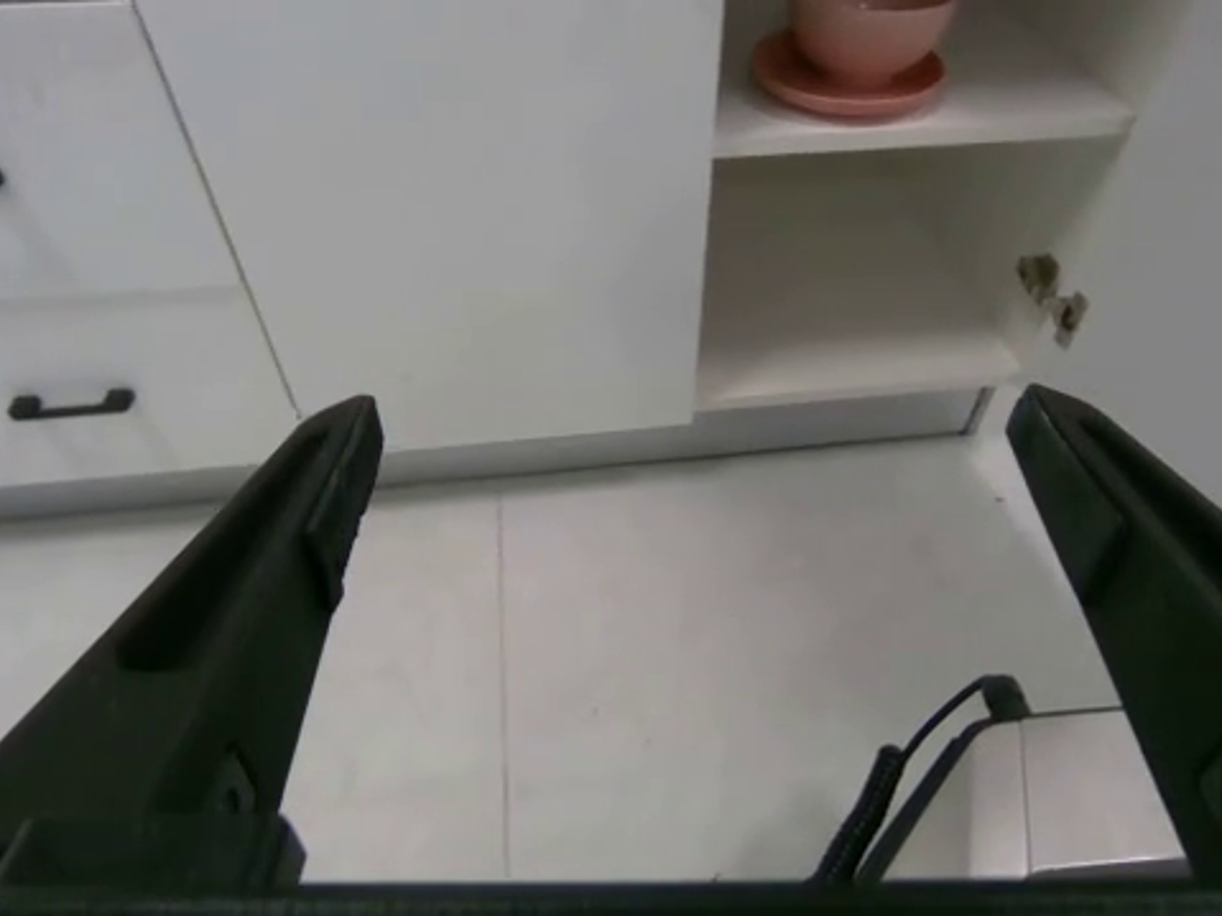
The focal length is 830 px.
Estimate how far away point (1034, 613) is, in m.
0.83
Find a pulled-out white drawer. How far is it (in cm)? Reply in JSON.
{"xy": [14, 396], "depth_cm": 71.7}
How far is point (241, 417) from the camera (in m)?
0.76
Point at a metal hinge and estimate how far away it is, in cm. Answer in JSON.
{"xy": [1039, 266], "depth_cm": 83.4}
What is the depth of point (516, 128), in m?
0.60
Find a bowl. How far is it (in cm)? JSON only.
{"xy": [863, 39], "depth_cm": 66.4}
